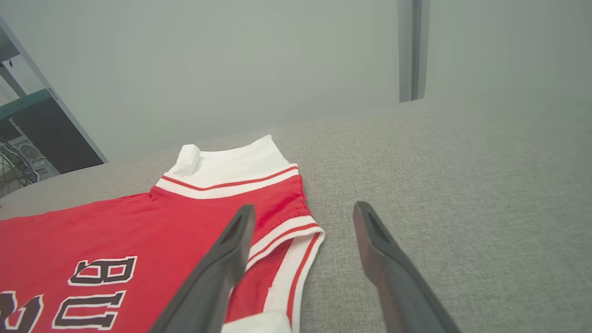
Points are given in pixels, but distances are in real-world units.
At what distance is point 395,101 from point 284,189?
1.813 feet

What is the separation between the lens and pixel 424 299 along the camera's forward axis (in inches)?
2.55

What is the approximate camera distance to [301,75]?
621mm

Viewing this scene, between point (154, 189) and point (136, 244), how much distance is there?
0.213 feet

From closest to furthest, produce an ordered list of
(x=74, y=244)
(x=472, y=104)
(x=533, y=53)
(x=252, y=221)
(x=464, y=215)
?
(x=252, y=221) < (x=464, y=215) < (x=74, y=244) < (x=472, y=104) < (x=533, y=53)

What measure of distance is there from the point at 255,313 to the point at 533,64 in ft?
2.617

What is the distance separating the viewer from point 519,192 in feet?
0.561

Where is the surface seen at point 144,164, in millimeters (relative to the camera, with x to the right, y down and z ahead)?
(-242, -4, 393)

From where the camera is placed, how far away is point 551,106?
26.2 centimetres

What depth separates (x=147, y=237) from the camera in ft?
0.709

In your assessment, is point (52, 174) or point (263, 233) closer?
point (263, 233)

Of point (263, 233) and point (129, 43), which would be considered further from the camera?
point (129, 43)

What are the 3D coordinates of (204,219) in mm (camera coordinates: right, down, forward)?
(-80, 46, 215)

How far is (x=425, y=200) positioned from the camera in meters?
0.184

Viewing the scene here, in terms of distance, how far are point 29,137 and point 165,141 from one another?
0.732 metres

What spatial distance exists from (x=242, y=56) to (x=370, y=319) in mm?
611

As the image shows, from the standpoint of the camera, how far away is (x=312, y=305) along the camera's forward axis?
139 mm

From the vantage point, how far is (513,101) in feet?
0.944

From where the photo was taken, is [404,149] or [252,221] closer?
[252,221]

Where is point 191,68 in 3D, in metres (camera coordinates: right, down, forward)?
(-0.262, -0.245, 0.617)

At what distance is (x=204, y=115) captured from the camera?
2.268 feet

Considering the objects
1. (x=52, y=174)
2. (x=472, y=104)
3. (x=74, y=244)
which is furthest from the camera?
(x=52, y=174)

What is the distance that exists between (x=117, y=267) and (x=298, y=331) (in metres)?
0.160
